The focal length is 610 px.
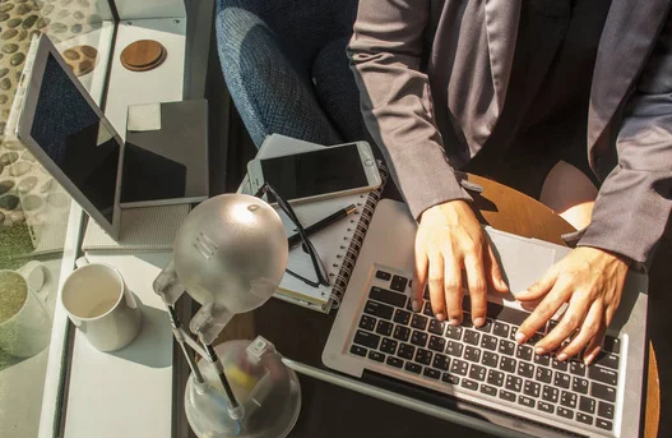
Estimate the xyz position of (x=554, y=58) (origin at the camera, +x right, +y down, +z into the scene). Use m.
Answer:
(0.41, -0.30, 1.13)

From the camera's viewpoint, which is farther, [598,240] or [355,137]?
[355,137]

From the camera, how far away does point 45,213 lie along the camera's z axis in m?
1.09

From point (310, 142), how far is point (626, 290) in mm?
575

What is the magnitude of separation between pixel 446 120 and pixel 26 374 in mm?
881

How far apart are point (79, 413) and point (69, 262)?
0.27 m

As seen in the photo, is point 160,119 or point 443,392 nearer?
point 443,392

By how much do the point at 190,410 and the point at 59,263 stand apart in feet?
1.48

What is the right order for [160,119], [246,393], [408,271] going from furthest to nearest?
[160,119]
[408,271]
[246,393]

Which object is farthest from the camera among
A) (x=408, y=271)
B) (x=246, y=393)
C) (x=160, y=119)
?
(x=160, y=119)

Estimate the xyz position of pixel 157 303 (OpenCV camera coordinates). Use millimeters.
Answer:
(-307, 145, 1047)

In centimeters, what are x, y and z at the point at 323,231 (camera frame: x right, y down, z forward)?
(-2, 2, 94)

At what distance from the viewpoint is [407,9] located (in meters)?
1.05

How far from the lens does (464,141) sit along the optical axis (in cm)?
121

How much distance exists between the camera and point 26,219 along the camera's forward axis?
1.03m

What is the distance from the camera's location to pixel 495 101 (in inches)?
43.4

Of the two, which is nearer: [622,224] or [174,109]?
[622,224]

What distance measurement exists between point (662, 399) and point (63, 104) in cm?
153

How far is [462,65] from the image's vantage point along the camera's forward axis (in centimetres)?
110

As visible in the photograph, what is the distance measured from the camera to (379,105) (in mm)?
1072

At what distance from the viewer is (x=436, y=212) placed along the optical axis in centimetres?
96

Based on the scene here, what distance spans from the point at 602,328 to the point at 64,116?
0.83 meters

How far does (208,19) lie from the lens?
5.89ft
